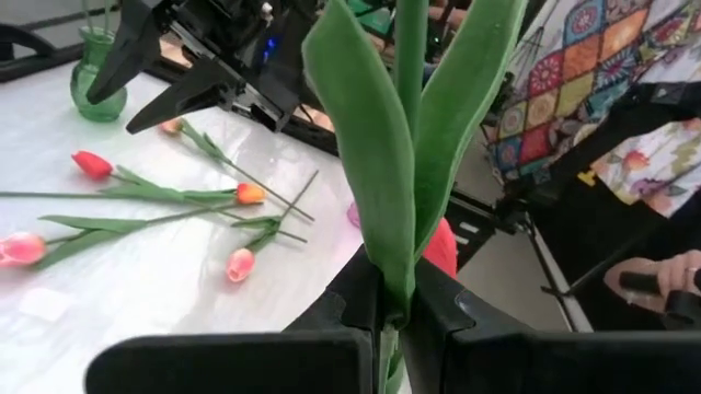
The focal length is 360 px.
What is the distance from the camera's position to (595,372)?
36 millimetres

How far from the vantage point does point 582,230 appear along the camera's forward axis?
8.044 ft

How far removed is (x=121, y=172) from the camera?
507 mm

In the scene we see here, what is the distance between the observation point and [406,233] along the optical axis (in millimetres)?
80

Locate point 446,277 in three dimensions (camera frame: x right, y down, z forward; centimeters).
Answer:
(2.1, 1.7, 8.0)

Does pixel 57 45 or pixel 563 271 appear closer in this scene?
pixel 57 45

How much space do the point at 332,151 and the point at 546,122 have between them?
2839 millimetres

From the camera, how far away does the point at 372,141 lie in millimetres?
74

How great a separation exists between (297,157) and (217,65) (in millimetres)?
480

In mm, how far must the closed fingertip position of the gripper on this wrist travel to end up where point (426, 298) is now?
39

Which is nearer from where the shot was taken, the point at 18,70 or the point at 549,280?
the point at 18,70

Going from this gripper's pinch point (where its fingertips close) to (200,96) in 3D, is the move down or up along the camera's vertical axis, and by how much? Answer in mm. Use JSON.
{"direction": "up", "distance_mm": 100}

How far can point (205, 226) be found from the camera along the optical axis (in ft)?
1.660

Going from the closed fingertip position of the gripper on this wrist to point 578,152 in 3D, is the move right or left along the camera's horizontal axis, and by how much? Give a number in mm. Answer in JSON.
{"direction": "right", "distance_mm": 434}

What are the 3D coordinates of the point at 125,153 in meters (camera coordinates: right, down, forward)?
(-0.354, -0.073, 0.544)

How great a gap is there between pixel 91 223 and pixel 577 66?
11.176 ft

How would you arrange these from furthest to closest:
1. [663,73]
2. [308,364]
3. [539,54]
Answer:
[539,54] → [663,73] → [308,364]

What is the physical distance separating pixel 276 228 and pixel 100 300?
0.241 metres

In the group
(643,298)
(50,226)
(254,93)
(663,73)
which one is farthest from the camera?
(663,73)

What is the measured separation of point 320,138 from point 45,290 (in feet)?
1.778

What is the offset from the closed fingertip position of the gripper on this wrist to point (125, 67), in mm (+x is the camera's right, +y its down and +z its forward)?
(-170, -113, 137)

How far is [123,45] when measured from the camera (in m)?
0.241

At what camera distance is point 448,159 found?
0.282ft

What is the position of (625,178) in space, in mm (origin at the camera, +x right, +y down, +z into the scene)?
(1678, -134, 2166)

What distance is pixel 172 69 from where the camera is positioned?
76.5cm

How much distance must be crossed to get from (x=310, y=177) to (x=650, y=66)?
263.7 cm
